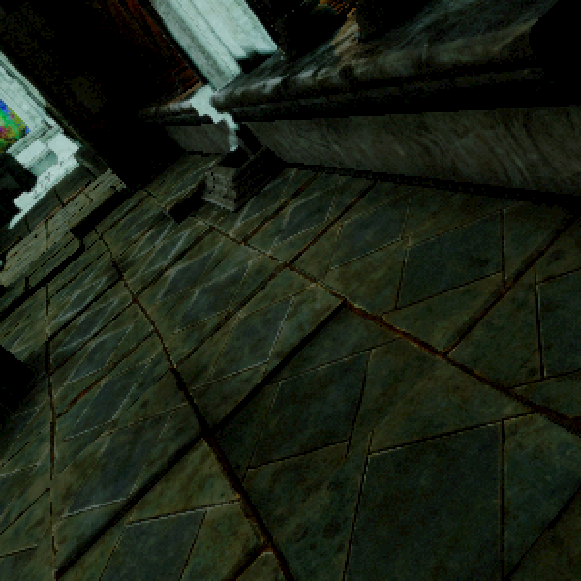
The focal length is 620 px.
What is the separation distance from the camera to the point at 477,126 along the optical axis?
2.29 metres

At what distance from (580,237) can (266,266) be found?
1923mm

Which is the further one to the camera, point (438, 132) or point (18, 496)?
point (18, 496)

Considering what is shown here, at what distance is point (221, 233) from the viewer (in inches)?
186

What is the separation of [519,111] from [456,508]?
1.29 metres

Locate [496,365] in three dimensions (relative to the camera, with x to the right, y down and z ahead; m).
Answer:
(0.65, 0.23, 1.88)

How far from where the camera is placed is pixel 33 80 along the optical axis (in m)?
7.96

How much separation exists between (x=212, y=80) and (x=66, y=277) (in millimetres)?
3146

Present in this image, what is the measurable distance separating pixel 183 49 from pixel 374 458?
4198mm

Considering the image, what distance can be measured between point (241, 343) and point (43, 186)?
827 inches

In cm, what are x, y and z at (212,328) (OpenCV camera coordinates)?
(-41, 20, 346)

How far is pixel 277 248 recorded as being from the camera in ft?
12.3

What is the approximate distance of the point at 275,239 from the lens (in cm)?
390

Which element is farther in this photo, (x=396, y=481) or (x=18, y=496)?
(x=18, y=496)

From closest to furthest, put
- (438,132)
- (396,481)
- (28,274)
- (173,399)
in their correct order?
(396,481), (438,132), (173,399), (28,274)

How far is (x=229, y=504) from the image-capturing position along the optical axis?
2225mm

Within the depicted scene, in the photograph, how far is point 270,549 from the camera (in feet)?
6.43

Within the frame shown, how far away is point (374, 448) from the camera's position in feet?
6.34

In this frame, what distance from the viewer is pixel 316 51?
10.8ft

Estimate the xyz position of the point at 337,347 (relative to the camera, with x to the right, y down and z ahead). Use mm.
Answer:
(209, 235, 2581)

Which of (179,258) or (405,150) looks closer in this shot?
(405,150)

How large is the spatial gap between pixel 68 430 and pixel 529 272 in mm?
2815

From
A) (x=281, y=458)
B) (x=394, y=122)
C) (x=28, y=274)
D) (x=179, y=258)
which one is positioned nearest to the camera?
(x=281, y=458)
